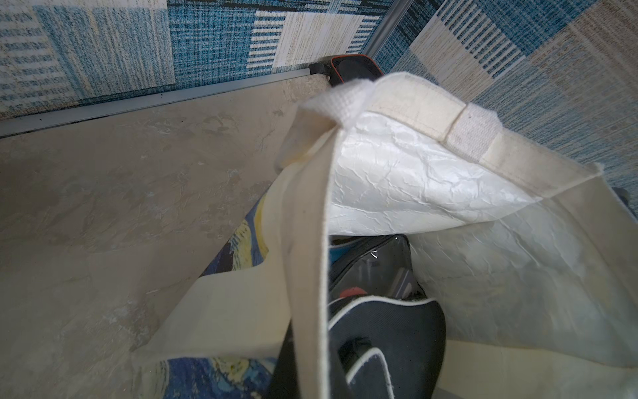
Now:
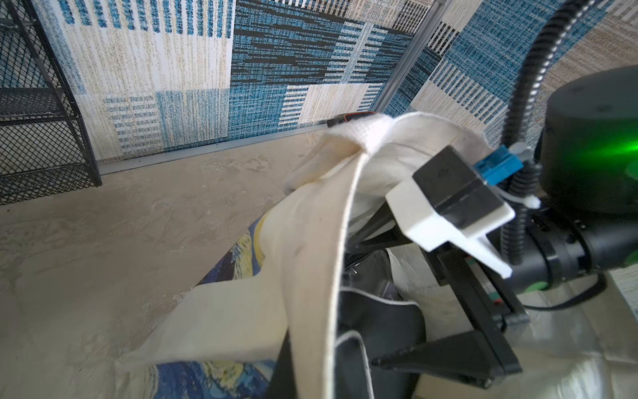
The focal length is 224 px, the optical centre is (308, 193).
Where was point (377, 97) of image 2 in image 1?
[371, 36]
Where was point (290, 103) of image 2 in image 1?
[261, 38]
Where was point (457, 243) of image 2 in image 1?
moved
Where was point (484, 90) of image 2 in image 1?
[500, 34]
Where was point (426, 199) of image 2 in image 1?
moved
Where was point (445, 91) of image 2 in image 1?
[453, 33]
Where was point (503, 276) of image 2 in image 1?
moved
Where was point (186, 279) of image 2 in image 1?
[122, 290]
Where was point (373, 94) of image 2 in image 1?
[367, 31]
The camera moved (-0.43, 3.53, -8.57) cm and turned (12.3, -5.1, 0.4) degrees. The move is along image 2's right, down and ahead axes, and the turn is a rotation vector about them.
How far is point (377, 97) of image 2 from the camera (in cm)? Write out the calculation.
Match in image 1: (371, 36)
Lens distortion: small, but non-square pixels can throw off triangulation
Depth by eye ≈ 78.6 cm
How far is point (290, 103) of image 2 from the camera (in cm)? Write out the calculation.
Match in image 1: (261, 38)
Lens distortion: small, but non-square pixels can throw off triangulation
Depth by eye ≈ 56.2 cm
